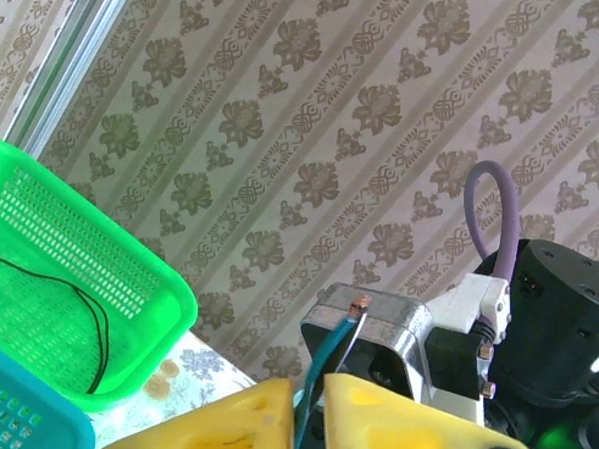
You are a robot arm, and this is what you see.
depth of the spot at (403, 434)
7.2 cm
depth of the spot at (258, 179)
70.8 cm
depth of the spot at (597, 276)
21.6 cm
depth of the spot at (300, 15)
63.7 cm
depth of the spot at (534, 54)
60.5 cm
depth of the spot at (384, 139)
66.4 cm
